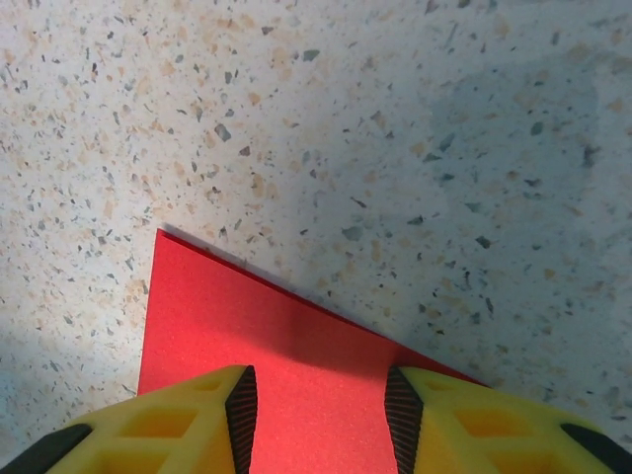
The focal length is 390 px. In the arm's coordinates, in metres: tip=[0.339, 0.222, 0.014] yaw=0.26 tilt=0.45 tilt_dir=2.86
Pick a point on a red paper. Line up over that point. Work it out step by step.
Red paper: pixel (215, 316)
Where the gripper would land: (332, 371)
Offset right in the image: about -0.035 m
Offset up in the image: about 0.008 m
Image right, in the arm's axes = (cos(yaw), sin(yaw)) = (cos(0.26), sin(0.26)) = (0.966, 0.257)
Image up, in the arm's axes = (-sin(yaw), cos(yaw)) = (-0.257, 0.966)
Move = offset right * image right + offset up * image up = -0.035 * (0.966, 0.257) + 0.008 * (-0.257, 0.966) = (-0.036, -0.001) m
Target = tip + move = (0.339, 0.222) + (-0.036, -0.001) = (0.303, 0.221) m
Distance to move = sqrt((-0.036)^2 + (-0.001)^2) = 0.036 m
Lined up before moving (within 0.02 m)? 0.036 >= 0.02, so no
